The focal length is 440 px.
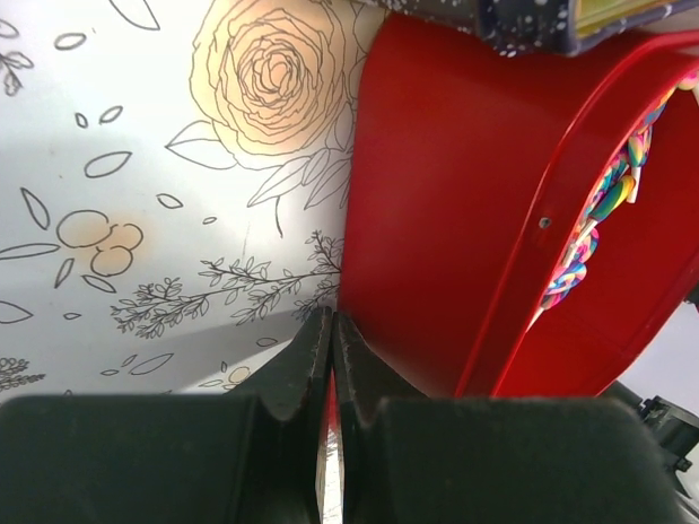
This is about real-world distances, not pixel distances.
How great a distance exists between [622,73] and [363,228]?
6.9 cm

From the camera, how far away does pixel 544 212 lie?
0.268 feet

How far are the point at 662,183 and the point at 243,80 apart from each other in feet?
0.74

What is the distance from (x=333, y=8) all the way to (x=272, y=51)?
0.02m

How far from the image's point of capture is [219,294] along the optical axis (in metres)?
0.12

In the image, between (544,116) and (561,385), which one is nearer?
(544,116)

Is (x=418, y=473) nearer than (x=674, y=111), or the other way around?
(x=418, y=473)

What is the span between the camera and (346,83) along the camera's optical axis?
105mm

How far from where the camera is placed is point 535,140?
0.08 metres

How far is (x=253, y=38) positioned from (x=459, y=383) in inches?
3.64

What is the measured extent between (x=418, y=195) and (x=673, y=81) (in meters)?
0.05

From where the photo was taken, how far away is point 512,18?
0.06m

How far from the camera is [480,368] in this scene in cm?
10.8

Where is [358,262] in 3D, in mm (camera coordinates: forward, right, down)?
(132, 3, 0)

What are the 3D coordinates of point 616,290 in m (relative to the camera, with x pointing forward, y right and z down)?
(0.257, 0.153, 0.017)

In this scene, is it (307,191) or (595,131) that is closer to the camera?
(595,131)

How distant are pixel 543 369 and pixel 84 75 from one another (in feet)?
0.83

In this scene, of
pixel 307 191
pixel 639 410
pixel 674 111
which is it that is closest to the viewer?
pixel 307 191

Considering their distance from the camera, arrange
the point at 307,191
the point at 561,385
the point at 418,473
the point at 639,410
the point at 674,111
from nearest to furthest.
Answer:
the point at 418,473, the point at 307,191, the point at 674,111, the point at 561,385, the point at 639,410

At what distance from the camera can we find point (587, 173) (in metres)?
0.07

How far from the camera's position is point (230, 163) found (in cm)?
9.7

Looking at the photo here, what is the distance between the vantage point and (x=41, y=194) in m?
0.08

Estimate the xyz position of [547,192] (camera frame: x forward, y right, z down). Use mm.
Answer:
(80, 35, -12)
